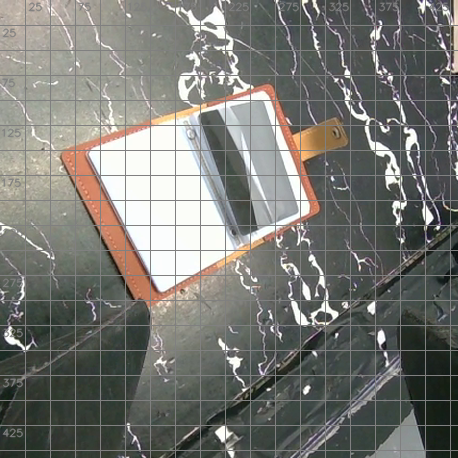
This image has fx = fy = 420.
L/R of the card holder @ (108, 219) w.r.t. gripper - Left.
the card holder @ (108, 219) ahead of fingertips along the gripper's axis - 9 centimetres.
